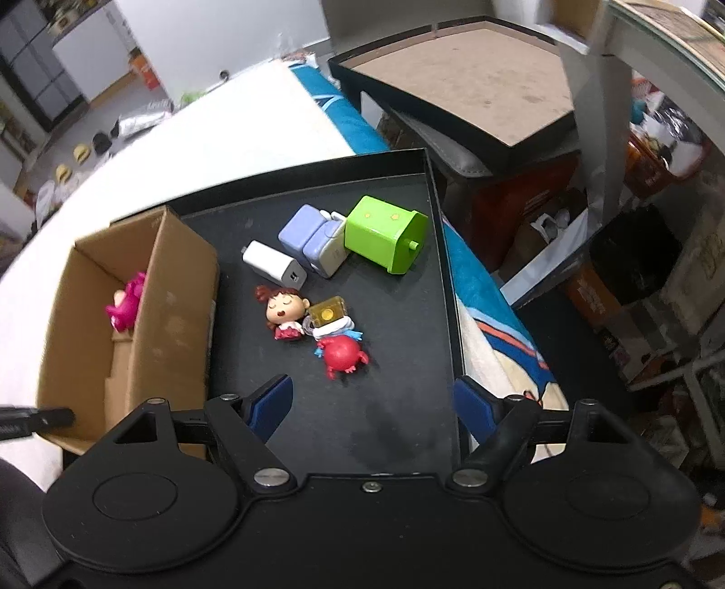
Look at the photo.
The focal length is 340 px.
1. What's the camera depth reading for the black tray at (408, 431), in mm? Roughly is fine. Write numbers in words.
Two hundred forty-eight millimetres
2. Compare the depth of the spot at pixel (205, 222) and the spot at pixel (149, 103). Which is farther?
The spot at pixel (149, 103)
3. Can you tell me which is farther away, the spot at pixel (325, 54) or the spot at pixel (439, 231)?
The spot at pixel (325, 54)
